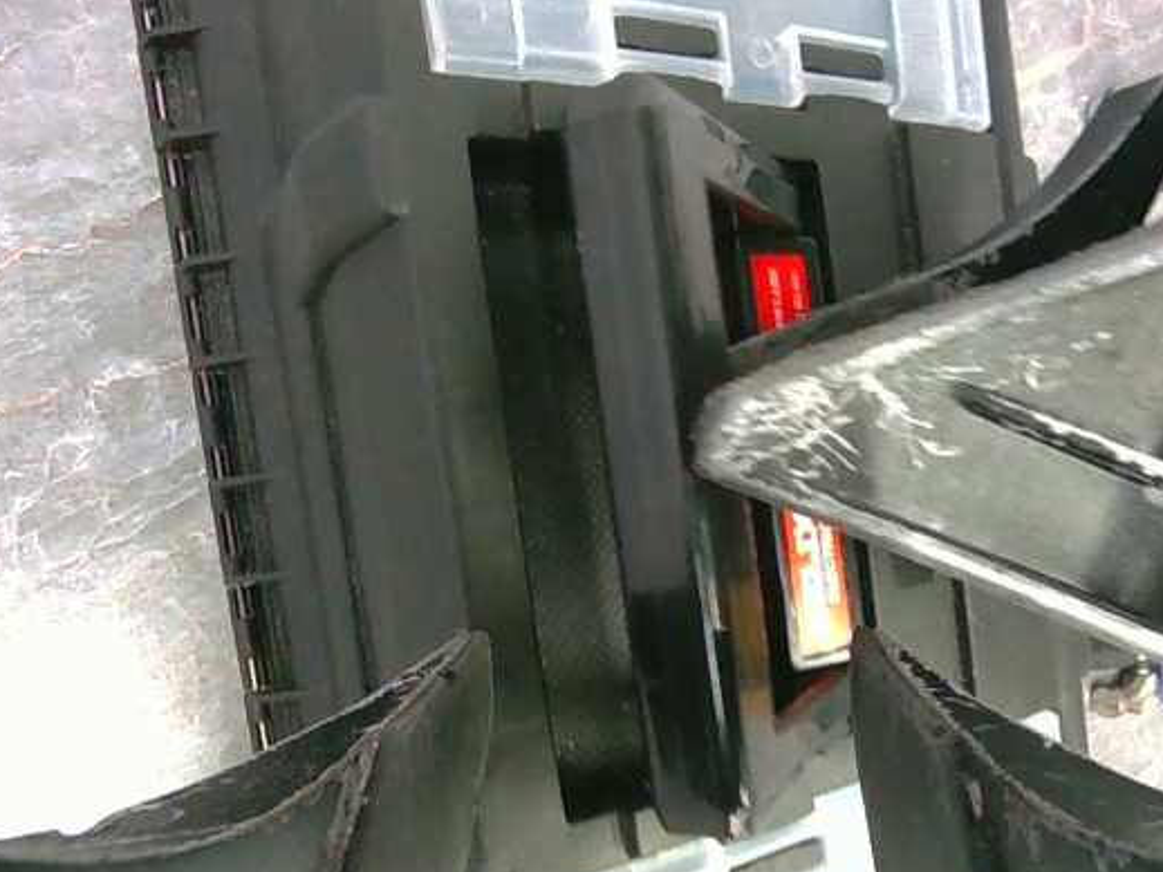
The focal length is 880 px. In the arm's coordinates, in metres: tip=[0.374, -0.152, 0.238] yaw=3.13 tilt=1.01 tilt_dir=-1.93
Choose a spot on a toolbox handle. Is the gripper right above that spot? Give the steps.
Toolbox handle: at (624, 514)
Going straight down, the gripper lands at: (669, 654)
Offset right in the image ≈ -0.010 m
Offset up in the image ≈ 0.024 m
Image right, in the arm's axes = (cos(yaw), sin(yaw)) = (cos(3.13), sin(3.13)) = (-1.000, 0.012)
Image up, in the arm's axes = (-sin(yaw), cos(yaw)) = (-0.012, -1.000)
Move = offset right × image right + offset up × image up = -0.010 × (-1.000, 0.012) + 0.024 × (-0.012, -1.000) = (0.010, -0.024) m
New position = tip + move = (0.374, -0.152) + (0.010, -0.024) = (0.384, -0.176) m
Distance to move = √(0.010² + (-0.024)²) = 0.026 m
Lined up (within 0.02 m)? 0.026 ≥ 0.02, so no
